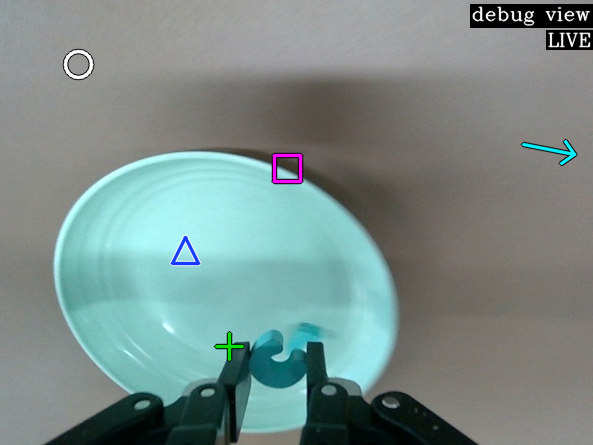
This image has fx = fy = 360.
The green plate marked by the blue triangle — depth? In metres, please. 0.214 meters
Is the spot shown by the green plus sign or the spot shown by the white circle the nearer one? The spot shown by the white circle
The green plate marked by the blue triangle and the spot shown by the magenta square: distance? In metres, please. 0.080 meters
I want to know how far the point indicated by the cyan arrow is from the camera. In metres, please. 0.175 meters
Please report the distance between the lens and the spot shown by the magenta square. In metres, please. 0.191 meters
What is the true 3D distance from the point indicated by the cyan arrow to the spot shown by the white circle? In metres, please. 0.250 meters
